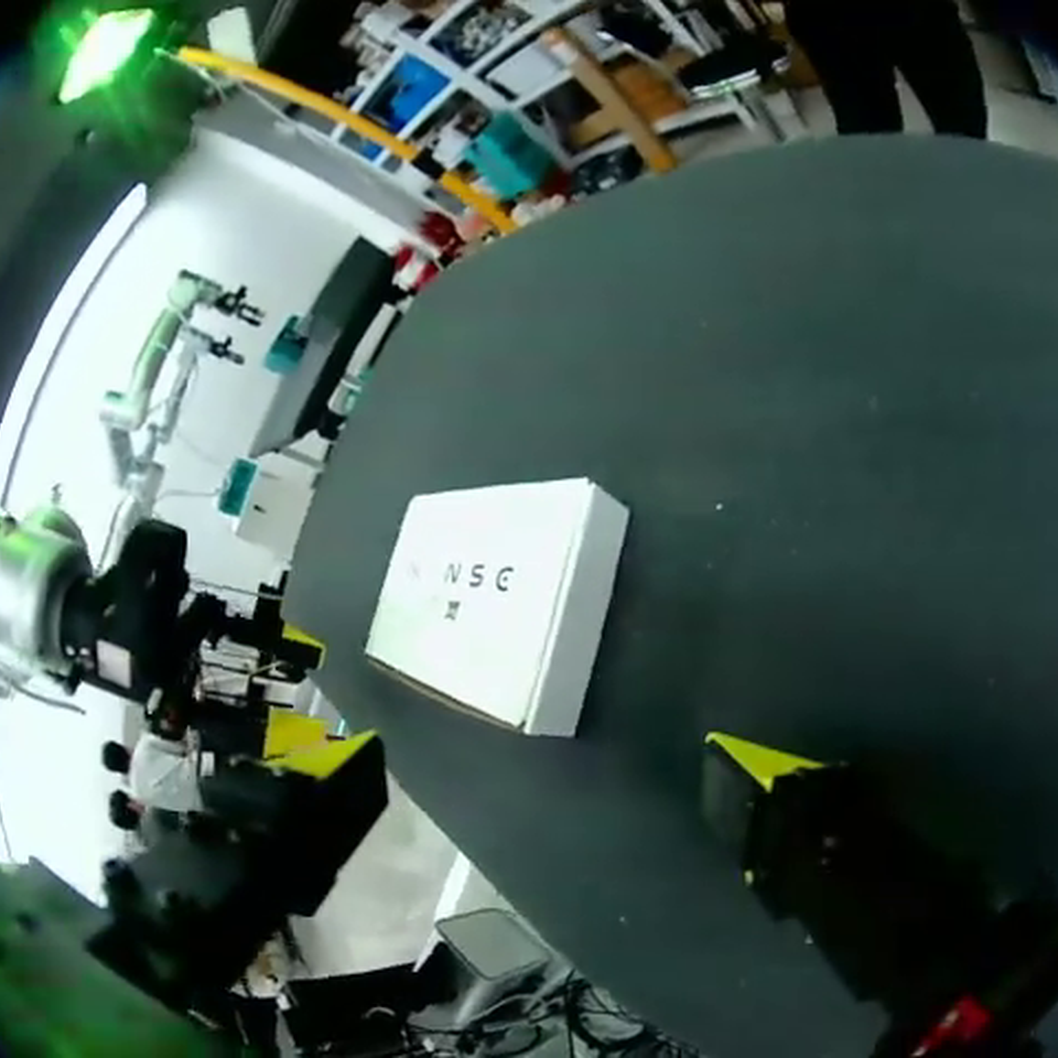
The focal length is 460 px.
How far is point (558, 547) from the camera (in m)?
0.261
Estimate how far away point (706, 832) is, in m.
0.191
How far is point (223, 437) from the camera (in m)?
2.427
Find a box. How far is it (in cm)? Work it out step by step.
Position in the image: (497, 598)
Endpoints: (466, 705), (524, 483)
Size in the image = √((524 - 466)² + (705 - 483)²) = 229 px
Physical size ≈ 14.7 cm
Distance = focal length · physical size / size in the image = 460 · 14.7 / 229 = 29.5 cm
